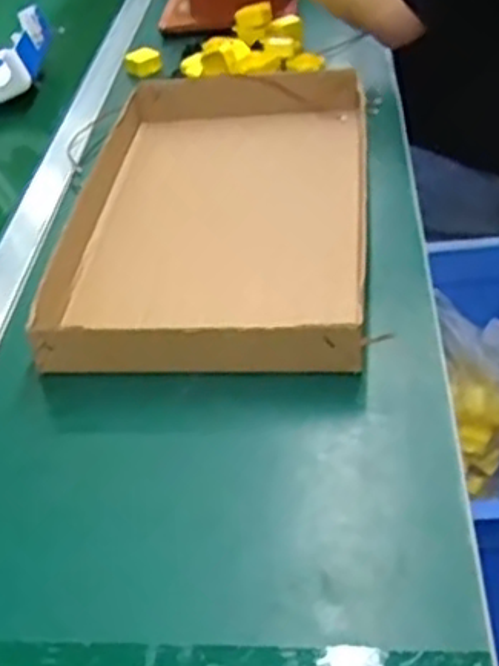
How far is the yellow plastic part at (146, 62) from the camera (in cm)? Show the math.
Edges: (124, 62), (162, 62)
True span ≈ 5.0 cm
Apparent span = 162 − 124 = 38 px
Focal length ≈ 860 px
Depth = focal length × true span ÷ apparent span = 860 × 5.0 ÷ 38 = 113.2 cm
